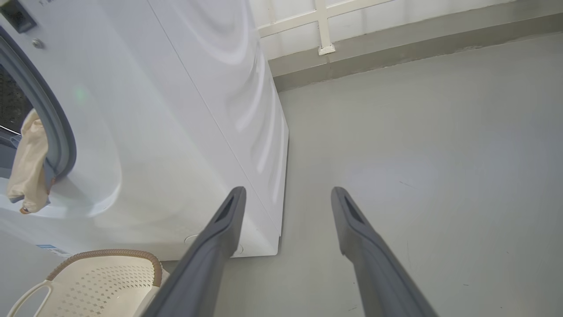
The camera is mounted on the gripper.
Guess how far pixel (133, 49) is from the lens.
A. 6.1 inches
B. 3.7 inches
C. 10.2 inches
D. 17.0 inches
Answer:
A
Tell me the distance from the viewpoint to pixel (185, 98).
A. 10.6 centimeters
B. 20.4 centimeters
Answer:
B
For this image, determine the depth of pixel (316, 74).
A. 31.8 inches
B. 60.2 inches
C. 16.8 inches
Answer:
A
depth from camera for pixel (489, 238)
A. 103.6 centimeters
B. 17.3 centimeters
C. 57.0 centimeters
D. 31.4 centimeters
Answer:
D
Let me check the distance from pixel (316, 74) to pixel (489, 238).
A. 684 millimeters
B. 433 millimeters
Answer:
A
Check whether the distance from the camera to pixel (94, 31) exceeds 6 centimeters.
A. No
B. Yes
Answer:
B
